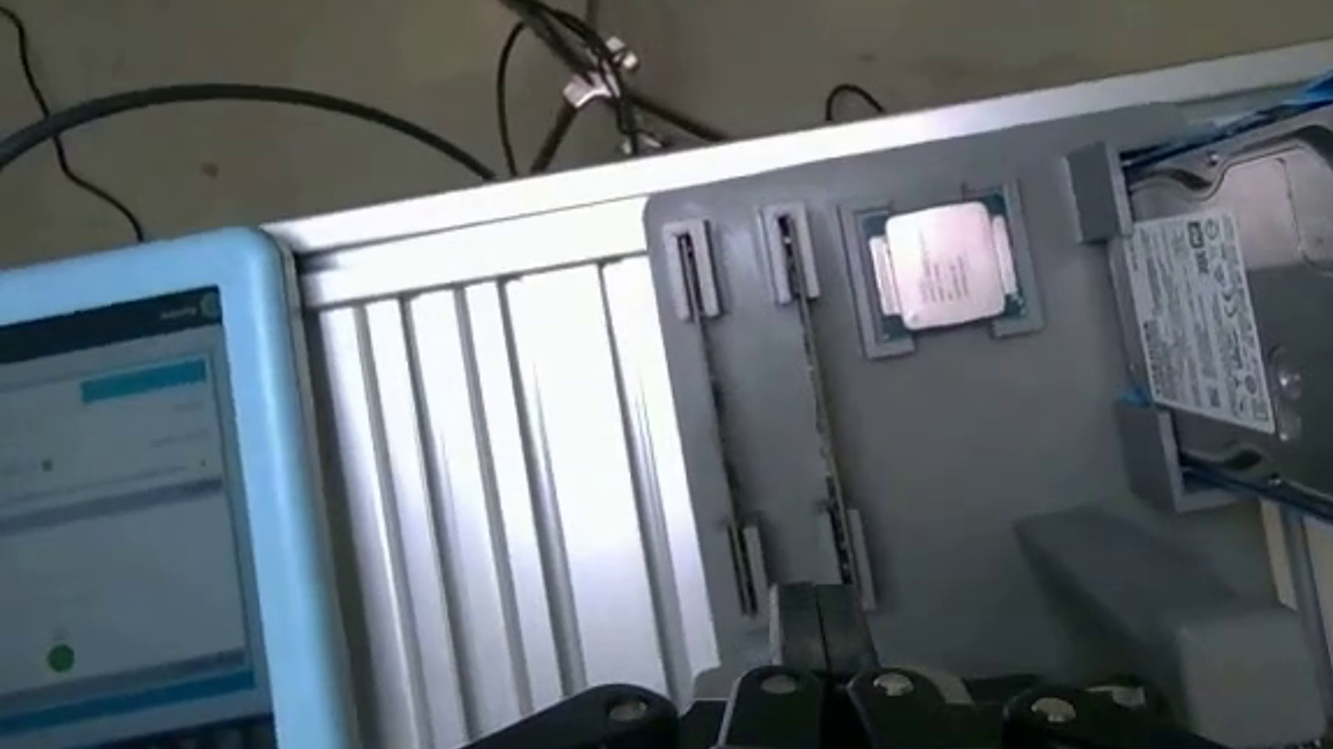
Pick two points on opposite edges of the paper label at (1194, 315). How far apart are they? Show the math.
Physical size ≈ 6.2 cm
Edges: (1174, 216), (1215, 419)
Size in pixels = √((1215 − 1174)² + (419 − 216)²) = 207 px
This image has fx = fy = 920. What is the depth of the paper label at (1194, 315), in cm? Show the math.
Depth = focal length × physical size / size in pixels = 920 × 6.2 / 207 = 27.6 cm
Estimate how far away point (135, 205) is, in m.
1.198
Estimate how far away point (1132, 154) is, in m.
0.305
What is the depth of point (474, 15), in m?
1.203
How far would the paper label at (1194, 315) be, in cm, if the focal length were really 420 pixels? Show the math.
Depth = focal length × physical size / size in pixels = 420 × 6.2 / 207 = 12.6 cm
